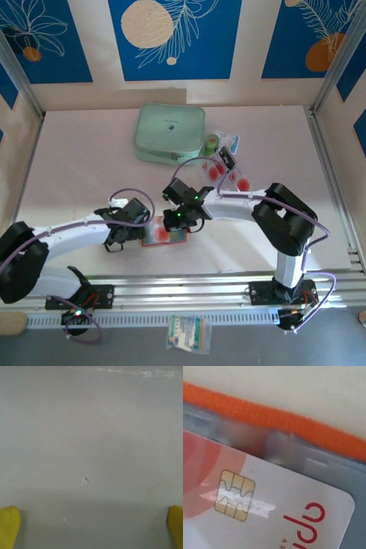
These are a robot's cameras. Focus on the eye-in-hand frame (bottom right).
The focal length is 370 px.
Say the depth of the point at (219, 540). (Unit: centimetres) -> about 10.2 centimetres
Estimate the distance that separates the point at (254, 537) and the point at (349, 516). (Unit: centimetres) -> about 2.7 centimetres
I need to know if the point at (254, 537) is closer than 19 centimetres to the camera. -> yes
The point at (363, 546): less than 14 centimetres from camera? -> yes
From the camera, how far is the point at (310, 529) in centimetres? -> about 8.9 centimetres
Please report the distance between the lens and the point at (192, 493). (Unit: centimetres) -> about 10.3 centimetres
